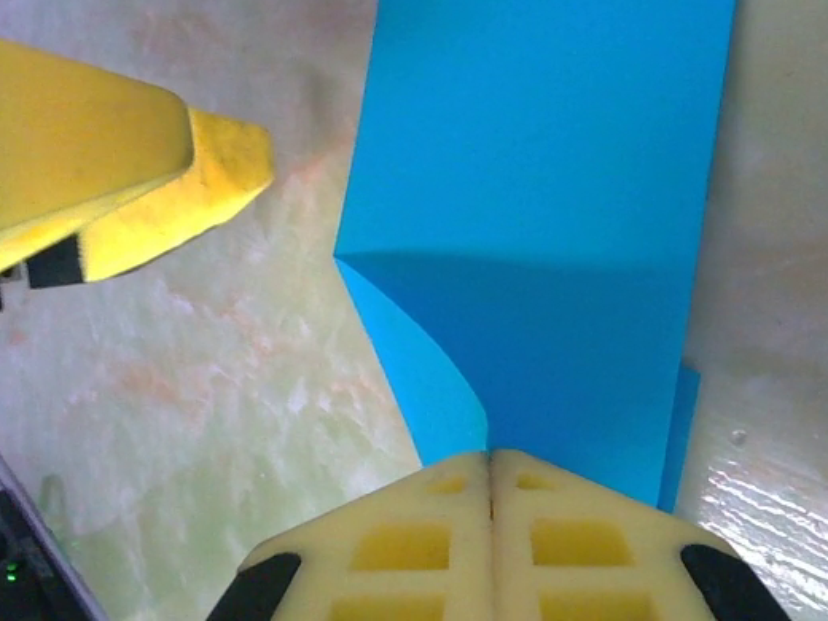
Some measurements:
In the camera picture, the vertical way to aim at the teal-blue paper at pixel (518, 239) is up.
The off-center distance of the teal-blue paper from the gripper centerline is 0.7 centimeters to the right.
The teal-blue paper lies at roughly 13.9 centimeters from the camera.
